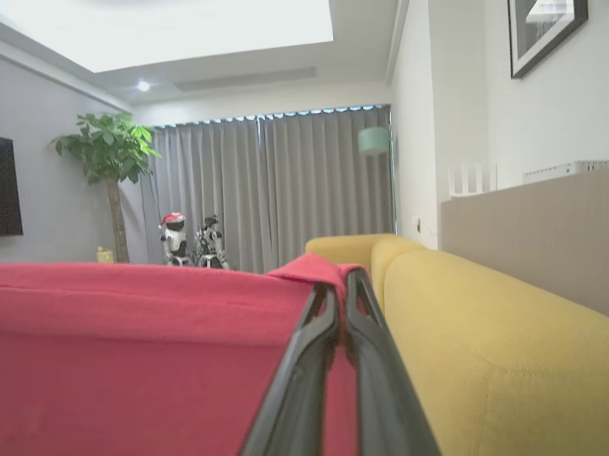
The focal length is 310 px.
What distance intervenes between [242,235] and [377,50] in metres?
2.419

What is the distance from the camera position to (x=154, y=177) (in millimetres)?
4013

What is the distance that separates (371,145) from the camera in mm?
3016

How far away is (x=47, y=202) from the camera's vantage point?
9.202ft

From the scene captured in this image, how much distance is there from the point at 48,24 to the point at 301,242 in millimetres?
2733

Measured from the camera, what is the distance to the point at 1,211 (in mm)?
2405

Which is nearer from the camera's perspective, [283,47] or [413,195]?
[413,195]

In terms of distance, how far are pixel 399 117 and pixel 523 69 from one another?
5.761ft

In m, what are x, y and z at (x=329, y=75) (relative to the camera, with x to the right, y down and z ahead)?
(0.276, -1.637, 3.465)

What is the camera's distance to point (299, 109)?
368.3 cm

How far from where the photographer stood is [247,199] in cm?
382.5

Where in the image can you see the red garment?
[92,355]

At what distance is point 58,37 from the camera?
2.606 metres

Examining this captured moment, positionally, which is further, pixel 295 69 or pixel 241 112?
pixel 241 112

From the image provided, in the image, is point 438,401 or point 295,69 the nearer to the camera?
point 438,401

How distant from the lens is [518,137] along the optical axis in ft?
4.076

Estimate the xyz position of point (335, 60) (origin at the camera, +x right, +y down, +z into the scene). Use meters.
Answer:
(0.309, -1.647, 3.180)

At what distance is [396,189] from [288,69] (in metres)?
1.646
